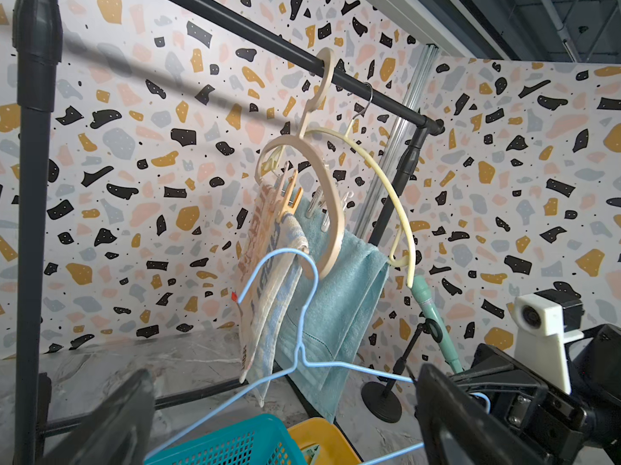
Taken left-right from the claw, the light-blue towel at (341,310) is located 3.6 inches to the right.
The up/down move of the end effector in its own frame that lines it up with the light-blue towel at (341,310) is 9.5 inches down.
